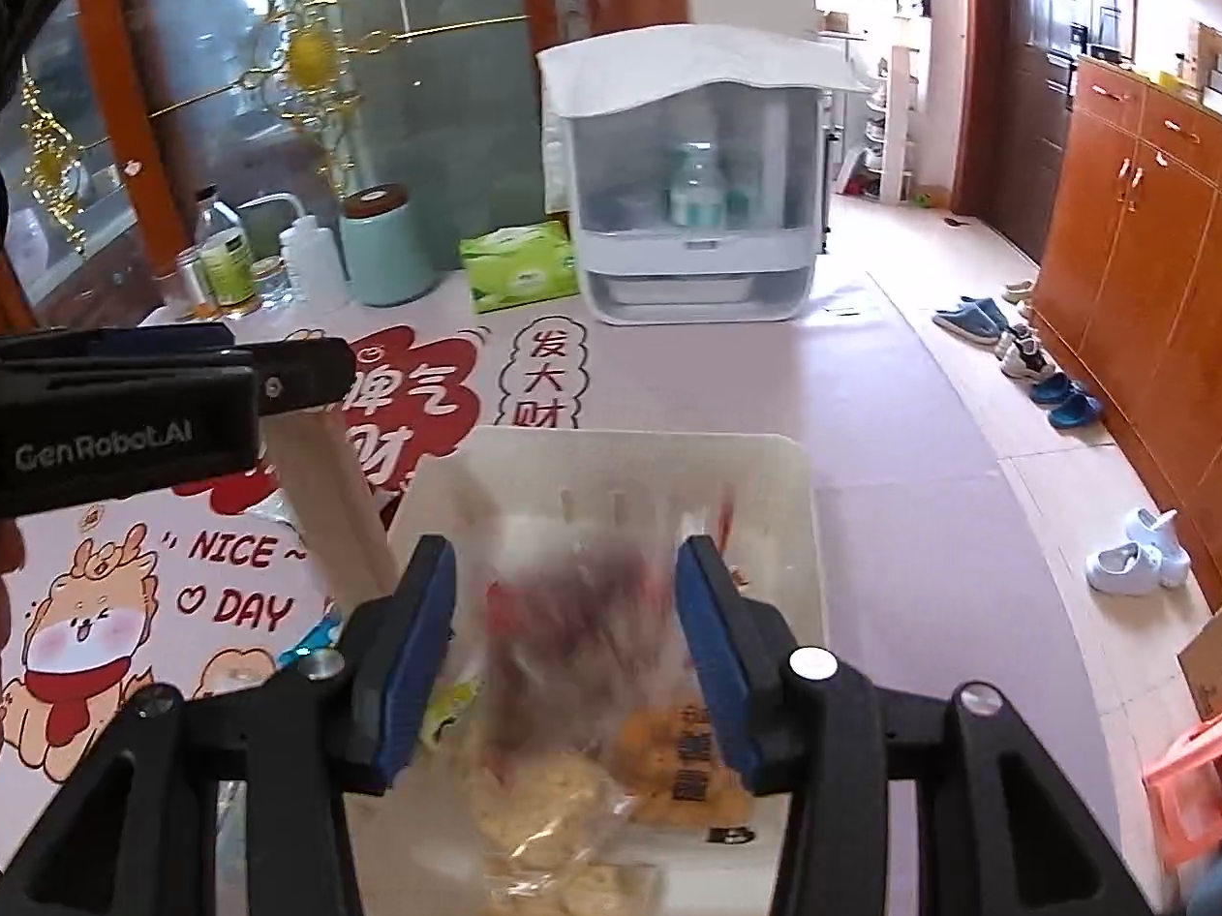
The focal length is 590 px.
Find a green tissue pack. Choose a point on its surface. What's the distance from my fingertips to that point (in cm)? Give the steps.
Where the fingertips would meet: at (569, 557), depth: about 12.9 cm
Green tissue pack: at (511, 263), depth: about 66.0 cm
Forward = object depth - fingertip depth = 66.0 - 12.9 = 53.1 cm
Right of the fingertips: about -6.2 cm
Down from the fingertips: about -18.5 cm
Total distance = sqrt(forward^2 + right^2 + down^2) = sqrt(53.1^2 + (-6.2)^2 + (-18.5)^2) = 56.6 cm
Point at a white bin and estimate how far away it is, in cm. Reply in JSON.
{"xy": [511, 491], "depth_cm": 42.0}
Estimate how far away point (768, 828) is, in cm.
23.3
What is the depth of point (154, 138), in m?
0.69
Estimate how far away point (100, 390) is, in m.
0.07
